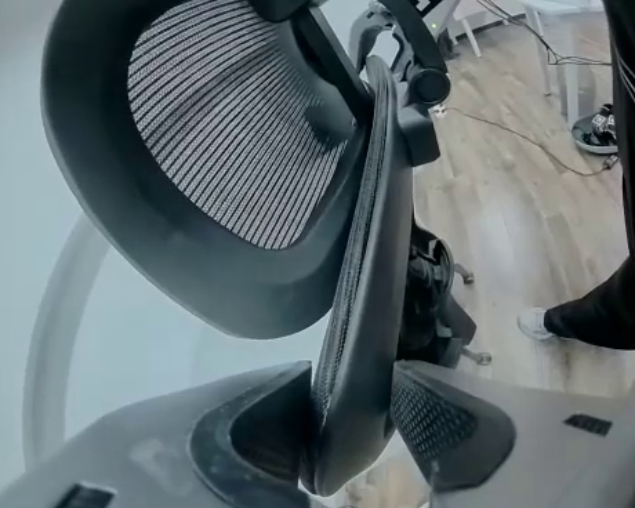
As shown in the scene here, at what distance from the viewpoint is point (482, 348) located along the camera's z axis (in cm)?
69.5

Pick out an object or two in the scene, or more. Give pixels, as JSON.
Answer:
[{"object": "backrest", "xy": [366, 254]}]

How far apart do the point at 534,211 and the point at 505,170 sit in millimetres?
334

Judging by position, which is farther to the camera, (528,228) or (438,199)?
(438,199)

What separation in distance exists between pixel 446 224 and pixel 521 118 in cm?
98.2

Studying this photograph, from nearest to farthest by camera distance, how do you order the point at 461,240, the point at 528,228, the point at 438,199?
the point at 528,228
the point at 461,240
the point at 438,199

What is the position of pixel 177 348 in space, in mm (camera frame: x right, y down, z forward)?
(-713, 461, 911)

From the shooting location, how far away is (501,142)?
36.97 inches

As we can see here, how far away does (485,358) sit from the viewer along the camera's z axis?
2.193 feet

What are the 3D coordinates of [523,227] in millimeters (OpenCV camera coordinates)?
(986, -143, 719)

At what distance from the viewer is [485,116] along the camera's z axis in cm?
110.2

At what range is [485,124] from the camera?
1.083 m

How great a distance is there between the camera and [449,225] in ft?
3.486

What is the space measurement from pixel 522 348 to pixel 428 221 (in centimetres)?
88.0

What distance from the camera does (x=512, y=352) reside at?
1.931 feet

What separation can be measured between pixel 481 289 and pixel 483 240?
0.858 ft

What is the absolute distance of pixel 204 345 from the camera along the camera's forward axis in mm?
1001

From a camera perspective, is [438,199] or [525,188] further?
[438,199]
